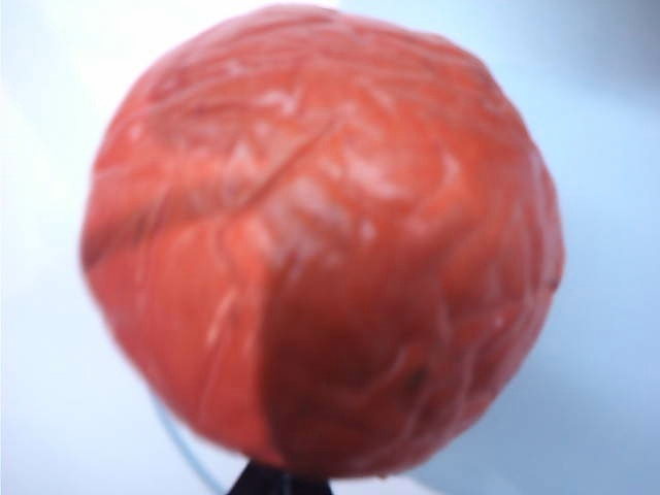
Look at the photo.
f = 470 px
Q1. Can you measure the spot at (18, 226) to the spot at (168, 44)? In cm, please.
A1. 7.2cm

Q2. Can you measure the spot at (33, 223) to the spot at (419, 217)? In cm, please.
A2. 11.8cm

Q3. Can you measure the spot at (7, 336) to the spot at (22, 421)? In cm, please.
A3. 3.3cm

